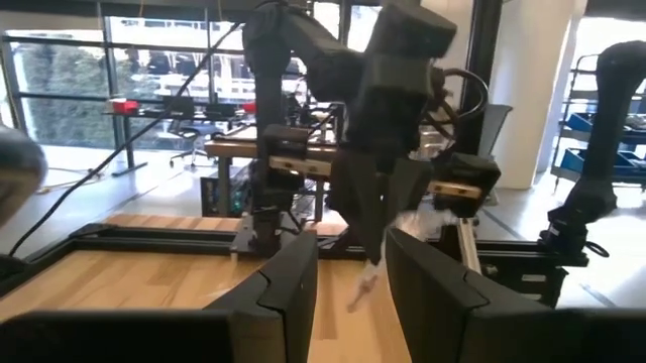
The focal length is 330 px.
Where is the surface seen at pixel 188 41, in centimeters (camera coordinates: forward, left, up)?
(396.9, 167.4, 174.9)

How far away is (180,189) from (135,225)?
3195 mm

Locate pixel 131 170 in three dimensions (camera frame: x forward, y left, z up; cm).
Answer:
(422.6, 251.8, 17.9)

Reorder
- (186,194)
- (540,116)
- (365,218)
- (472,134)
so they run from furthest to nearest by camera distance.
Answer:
(540,116) > (186,194) > (472,134) > (365,218)

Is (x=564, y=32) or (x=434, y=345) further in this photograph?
(x=564, y=32)

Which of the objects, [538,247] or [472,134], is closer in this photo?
[472,134]

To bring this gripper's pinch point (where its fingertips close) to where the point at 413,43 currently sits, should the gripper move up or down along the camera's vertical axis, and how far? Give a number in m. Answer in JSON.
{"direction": "up", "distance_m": 0.133}

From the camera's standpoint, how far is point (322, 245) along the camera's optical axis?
0.643 m

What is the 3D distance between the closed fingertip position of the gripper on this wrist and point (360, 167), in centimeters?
13.2

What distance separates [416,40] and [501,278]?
565mm

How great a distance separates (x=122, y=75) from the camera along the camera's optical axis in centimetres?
410.7

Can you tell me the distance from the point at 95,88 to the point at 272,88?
4729mm

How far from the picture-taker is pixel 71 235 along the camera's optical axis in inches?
24.89

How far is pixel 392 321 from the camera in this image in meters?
0.471

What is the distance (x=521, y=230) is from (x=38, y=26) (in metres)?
5.940

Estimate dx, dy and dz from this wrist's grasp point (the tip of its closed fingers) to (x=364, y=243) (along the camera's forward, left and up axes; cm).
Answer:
(11.5, -1.7, -2.1)

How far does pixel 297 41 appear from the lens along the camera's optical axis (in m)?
0.425

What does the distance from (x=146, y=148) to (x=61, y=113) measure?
113.6cm

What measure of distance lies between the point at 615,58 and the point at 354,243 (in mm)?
549

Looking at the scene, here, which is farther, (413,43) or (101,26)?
(101,26)

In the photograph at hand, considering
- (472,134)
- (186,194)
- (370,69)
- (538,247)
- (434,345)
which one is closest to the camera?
(434,345)

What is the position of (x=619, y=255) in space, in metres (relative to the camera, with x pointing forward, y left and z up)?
(2.670, -2.429, -0.587)

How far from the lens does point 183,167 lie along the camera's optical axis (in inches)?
172.64

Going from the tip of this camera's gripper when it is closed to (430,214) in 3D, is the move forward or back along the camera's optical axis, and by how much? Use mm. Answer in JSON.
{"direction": "forward", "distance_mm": 163}

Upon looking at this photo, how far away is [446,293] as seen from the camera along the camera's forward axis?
6.5 cm

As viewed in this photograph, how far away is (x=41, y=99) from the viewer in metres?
4.224

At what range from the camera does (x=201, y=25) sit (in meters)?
3.912
